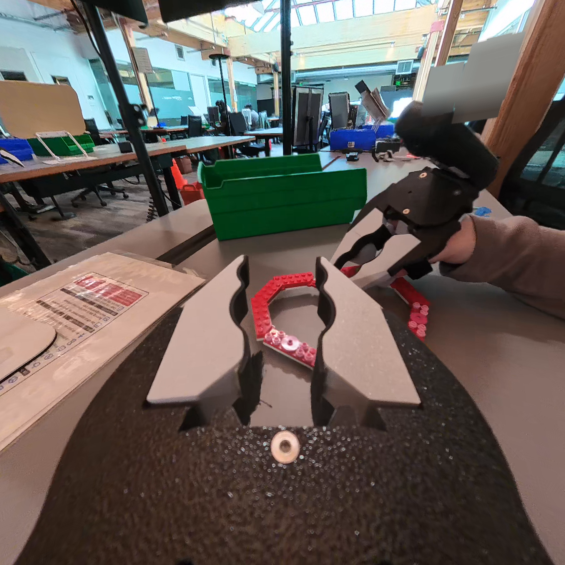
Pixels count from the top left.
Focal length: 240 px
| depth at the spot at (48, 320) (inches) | 10.4 |
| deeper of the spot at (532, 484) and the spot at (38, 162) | spot at (38, 162) |
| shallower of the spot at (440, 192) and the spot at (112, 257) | spot at (440, 192) |
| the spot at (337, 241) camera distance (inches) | 16.2 |
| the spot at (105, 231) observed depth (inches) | 99.3 |
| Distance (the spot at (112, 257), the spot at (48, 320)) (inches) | 5.6 |
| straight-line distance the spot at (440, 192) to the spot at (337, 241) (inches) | 7.7 |
